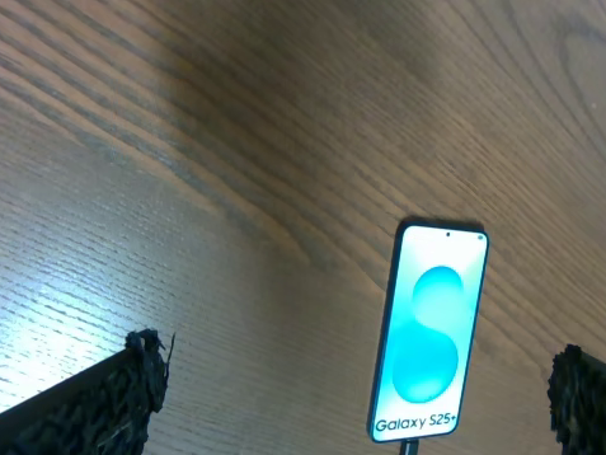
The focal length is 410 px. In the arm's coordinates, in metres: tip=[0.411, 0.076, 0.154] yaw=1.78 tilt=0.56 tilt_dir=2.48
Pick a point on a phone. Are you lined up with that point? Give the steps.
Phone: at (440, 249)
Spot straight below the gripper: (235, 258)
Error right in the picture: about 0.137 m
Error up in the picture: about -0.001 m
Picture right, in the arm's axes = (cos(yaw), sin(yaw)) = (cos(1.78), sin(1.78)) = (-0.208, 0.978)
Picture up, in the arm's axes = (-sin(yaw), cos(yaw)) = (-0.978, -0.208)
Move = error right * picture right + error up * picture up = 0.137 * (-0.208, 0.978) + (-0.001) * (-0.978, -0.208) = (-0.028, 0.134) m
Goal = tip + move = (0.411, 0.076) + (-0.028, 0.134) = (0.383, 0.210) m
Distance to move = sqrt((-0.028)^2 + 0.134^2) = 0.137 m
Lined up (within 0.02 m)? 0.137 >= 0.02, so no
